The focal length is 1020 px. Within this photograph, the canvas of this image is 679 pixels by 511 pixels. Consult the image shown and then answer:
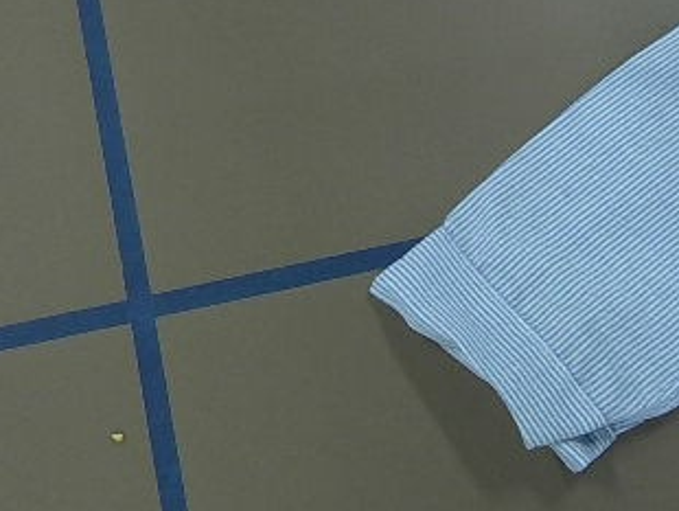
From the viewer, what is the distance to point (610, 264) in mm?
439

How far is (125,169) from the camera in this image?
451 mm

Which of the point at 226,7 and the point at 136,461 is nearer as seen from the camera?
the point at 136,461

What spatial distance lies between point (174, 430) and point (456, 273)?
0.441 ft

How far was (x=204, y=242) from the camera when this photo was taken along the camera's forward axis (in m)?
0.444

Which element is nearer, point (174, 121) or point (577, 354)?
point (577, 354)

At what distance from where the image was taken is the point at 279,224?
446 millimetres

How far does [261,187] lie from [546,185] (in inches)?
4.97

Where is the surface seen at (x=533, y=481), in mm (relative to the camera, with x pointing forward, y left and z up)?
(424, -81, -94)

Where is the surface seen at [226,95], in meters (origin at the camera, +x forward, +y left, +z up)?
(0.459, 0.051, 0.072)

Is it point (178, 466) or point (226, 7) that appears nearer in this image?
point (178, 466)

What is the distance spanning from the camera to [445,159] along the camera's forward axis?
453 mm

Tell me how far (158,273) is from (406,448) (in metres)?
0.128

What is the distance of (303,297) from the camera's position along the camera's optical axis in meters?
0.439

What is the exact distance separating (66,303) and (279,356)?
9.2 cm

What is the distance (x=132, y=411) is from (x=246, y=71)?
15.6 cm

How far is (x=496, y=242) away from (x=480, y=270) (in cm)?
1.4

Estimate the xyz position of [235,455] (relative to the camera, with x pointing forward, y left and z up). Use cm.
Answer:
(42.5, 4.2, -8.1)

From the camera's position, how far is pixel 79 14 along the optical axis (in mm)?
467

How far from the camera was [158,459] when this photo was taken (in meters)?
0.425

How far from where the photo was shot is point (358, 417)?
429mm
